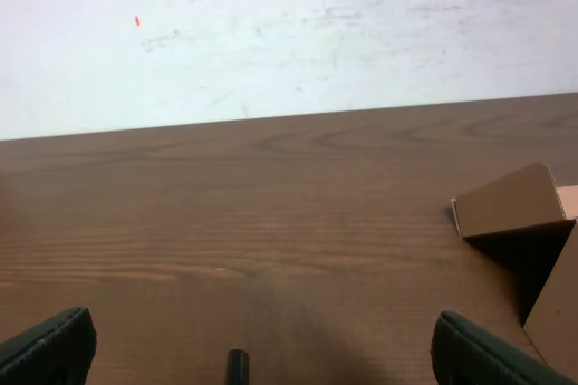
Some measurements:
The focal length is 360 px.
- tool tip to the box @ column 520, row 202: 9.1in
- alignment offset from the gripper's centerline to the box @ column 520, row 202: right by 6.9in, down by 1.4in
